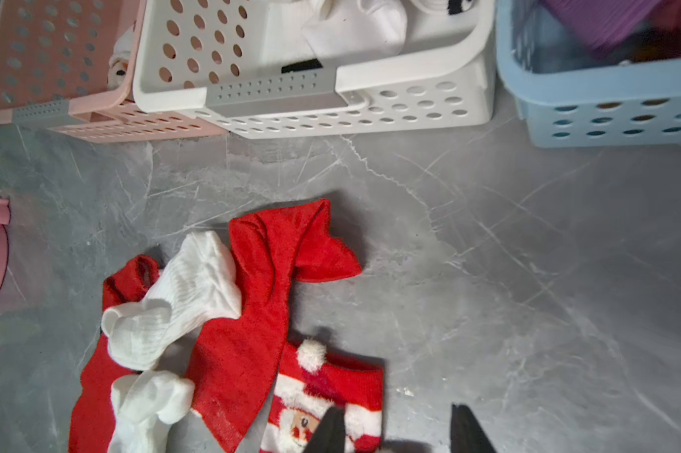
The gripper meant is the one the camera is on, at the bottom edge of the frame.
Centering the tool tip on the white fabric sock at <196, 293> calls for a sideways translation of 14.0 cm to the left.
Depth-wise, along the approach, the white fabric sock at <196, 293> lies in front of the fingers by 13.3 cm.
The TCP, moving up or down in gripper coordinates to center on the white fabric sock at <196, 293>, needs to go 5.5 cm down.
